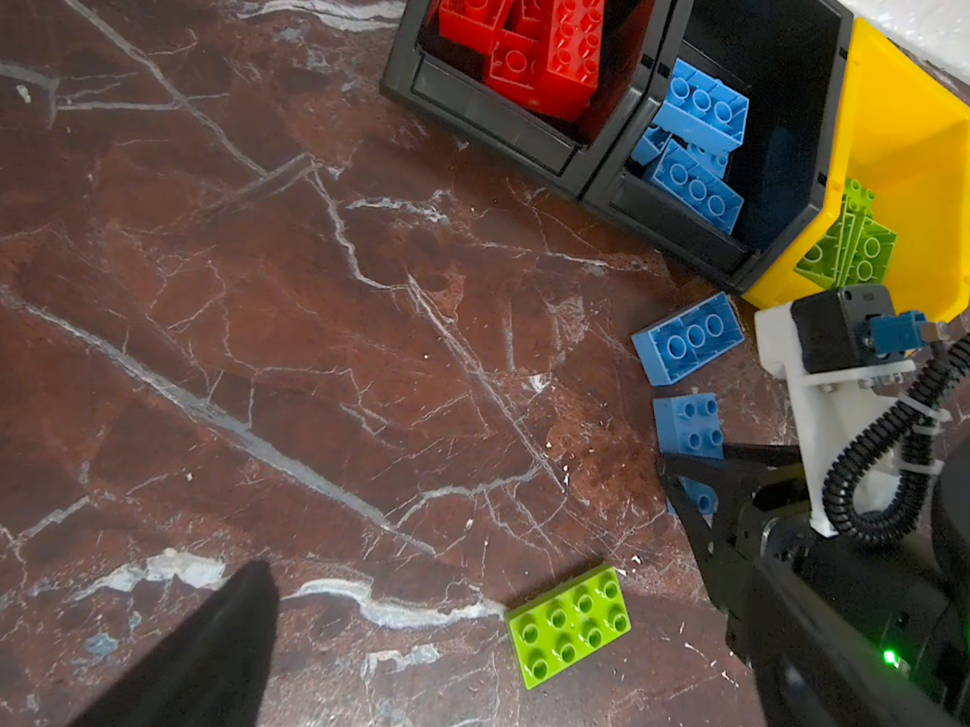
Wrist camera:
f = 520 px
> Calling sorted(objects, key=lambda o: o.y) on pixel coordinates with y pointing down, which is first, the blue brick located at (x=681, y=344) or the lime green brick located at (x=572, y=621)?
the blue brick
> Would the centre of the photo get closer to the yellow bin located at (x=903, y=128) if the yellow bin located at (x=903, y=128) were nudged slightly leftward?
yes
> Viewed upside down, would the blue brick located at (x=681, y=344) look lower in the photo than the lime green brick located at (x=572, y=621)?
yes
